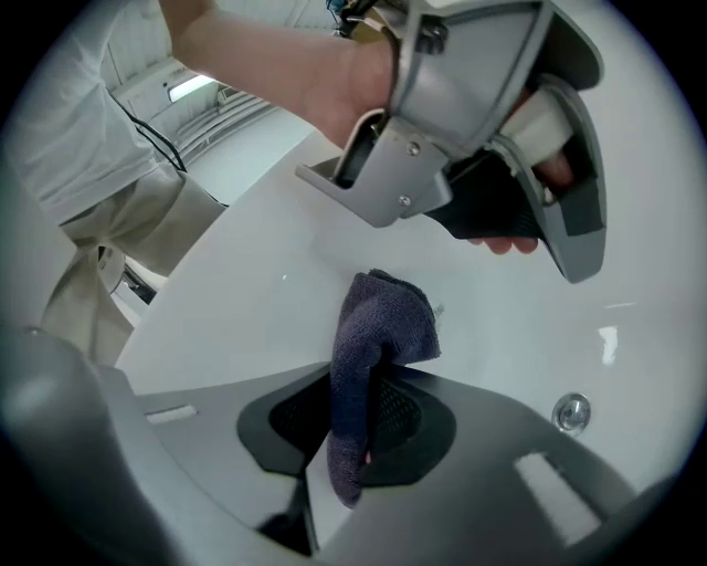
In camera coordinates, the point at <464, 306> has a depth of 15.4 cm.
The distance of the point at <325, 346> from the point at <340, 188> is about 9.7 cm.
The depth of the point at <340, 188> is 7.5 cm.
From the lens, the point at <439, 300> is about 14.4 cm away.
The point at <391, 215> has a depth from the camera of 7.5 cm.
